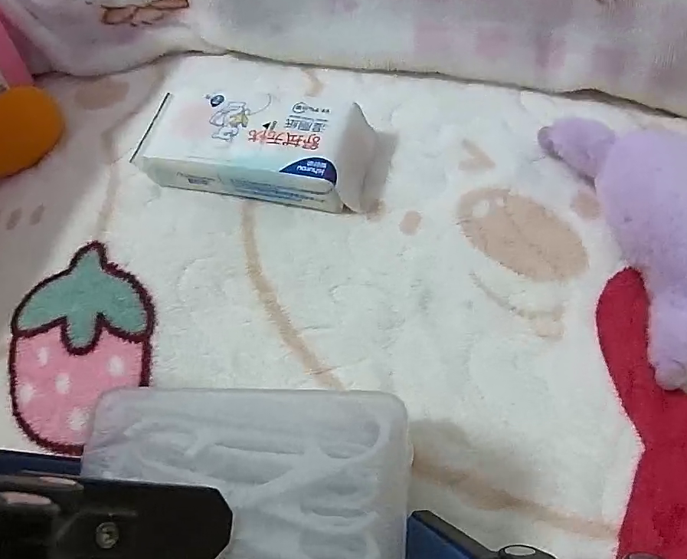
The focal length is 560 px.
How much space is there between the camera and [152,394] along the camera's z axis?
0.138 metres

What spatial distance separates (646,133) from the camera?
192mm

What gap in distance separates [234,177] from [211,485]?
121 mm

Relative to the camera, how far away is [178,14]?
0.845 feet

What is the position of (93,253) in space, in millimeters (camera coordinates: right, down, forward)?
(-97, -13, 208)

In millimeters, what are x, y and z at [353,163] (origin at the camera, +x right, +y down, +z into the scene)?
(5, -43, 210)

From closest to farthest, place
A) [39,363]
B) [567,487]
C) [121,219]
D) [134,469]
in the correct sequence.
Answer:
[134,469] → [567,487] → [39,363] → [121,219]

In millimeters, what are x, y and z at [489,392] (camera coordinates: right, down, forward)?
(45, 33, 168)

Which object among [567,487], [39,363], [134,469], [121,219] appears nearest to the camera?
[134,469]

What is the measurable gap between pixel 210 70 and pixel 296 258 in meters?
0.126

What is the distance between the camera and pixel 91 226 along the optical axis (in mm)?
216

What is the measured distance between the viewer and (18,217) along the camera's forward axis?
226 mm

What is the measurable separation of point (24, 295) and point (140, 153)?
7.3 centimetres

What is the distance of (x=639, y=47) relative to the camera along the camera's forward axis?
212 millimetres

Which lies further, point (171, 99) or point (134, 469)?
point (171, 99)

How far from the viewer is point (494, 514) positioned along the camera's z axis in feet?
0.479

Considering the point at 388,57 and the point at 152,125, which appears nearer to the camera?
the point at 152,125

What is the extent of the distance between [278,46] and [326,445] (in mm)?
197

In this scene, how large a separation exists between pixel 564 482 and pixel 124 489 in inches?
4.77

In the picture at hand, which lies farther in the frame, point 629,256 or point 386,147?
point 386,147

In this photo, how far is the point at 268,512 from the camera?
0.122 metres

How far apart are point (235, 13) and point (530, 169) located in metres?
0.149

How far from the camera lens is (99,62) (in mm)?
271
